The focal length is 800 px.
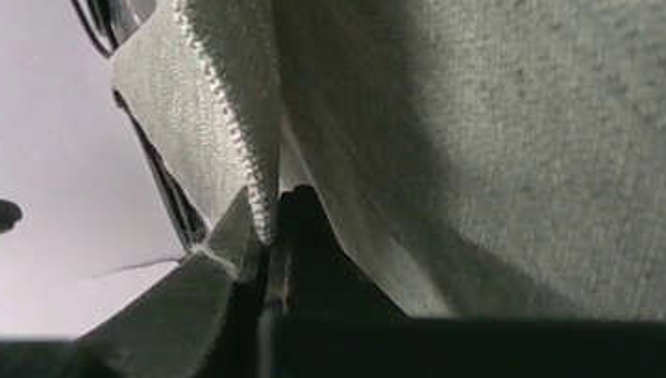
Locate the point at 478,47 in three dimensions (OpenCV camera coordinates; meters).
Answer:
(0.017, -0.017, 0.094)

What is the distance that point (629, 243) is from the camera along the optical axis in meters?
0.082

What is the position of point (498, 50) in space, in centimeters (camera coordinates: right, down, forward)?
(1.9, -1.6, 9.0)

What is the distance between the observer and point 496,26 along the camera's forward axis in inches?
3.50

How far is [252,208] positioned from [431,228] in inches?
1.16

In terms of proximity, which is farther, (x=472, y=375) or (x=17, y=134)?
(x=17, y=134)

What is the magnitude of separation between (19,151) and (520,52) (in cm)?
64.8

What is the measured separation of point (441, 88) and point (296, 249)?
0.029 meters

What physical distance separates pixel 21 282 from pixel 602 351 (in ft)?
2.410

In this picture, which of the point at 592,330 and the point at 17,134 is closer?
the point at 592,330

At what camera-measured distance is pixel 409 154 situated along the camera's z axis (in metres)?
0.125

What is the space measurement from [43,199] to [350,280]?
2.115 ft

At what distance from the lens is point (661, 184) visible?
7.4 cm

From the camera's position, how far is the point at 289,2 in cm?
13.3

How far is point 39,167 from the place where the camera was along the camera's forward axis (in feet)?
2.229

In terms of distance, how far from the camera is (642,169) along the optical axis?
76mm

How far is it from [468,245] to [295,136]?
0.147 ft

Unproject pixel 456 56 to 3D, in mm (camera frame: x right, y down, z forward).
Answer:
(15, -17, 99)

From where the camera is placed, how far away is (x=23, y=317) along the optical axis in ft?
2.363

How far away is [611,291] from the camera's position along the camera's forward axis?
8.9 cm
